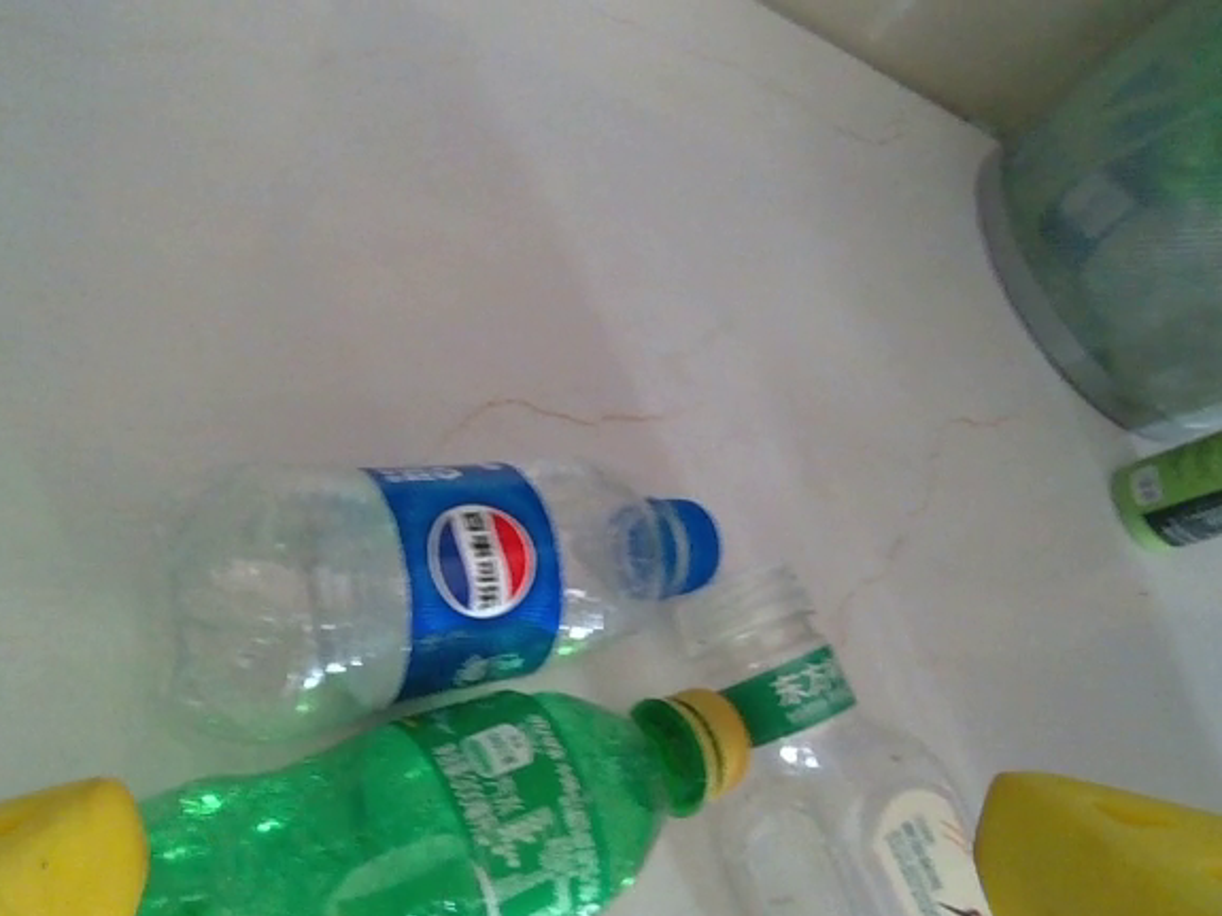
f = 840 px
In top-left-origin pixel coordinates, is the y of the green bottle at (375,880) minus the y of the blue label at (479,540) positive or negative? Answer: Positive.
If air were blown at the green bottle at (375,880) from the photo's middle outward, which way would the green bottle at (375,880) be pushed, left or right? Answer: Left.
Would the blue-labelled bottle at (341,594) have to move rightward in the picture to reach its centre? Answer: Yes.
